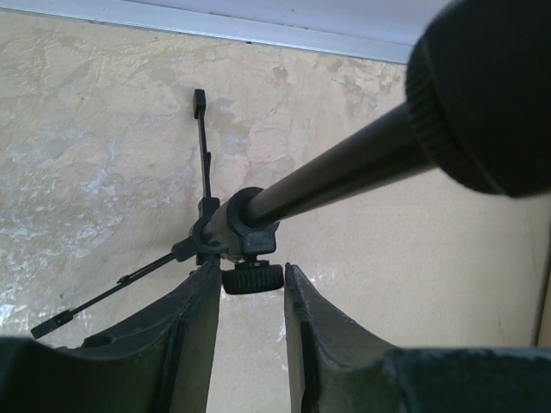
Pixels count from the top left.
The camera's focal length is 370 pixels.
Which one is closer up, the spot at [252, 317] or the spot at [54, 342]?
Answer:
spot at [54, 342]
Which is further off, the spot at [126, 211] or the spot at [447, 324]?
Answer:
spot at [447, 324]
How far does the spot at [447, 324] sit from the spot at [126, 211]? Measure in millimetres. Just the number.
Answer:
290
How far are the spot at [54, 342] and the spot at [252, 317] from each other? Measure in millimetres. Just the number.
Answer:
132
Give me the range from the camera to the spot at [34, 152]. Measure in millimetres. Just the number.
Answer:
246
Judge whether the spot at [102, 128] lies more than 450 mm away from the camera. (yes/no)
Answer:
no
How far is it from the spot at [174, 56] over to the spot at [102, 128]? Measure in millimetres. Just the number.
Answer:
80
